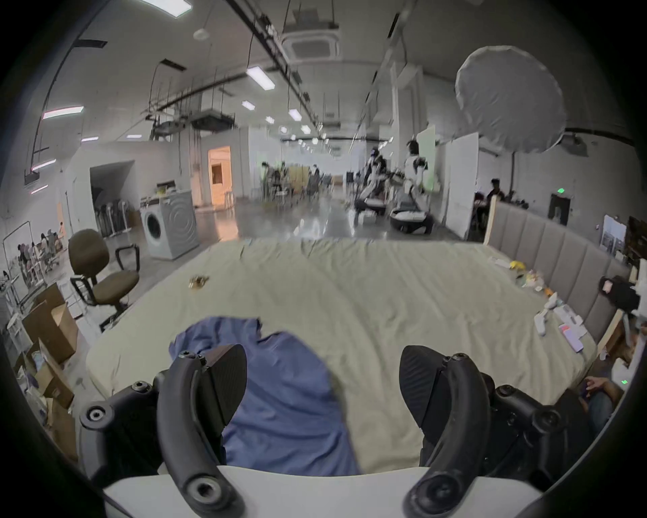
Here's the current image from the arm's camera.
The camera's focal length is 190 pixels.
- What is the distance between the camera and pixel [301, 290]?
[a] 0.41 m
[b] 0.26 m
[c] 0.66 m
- [c]
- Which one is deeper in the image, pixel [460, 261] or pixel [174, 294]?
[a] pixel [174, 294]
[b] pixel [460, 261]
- [b]
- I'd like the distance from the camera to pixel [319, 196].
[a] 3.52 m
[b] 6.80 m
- [b]
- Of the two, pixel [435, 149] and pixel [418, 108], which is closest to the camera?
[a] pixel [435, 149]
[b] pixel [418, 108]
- [a]
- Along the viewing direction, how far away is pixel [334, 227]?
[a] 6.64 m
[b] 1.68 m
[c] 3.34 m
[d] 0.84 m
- [c]
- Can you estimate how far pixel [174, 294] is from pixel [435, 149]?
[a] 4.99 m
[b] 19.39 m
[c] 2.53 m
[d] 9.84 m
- [a]
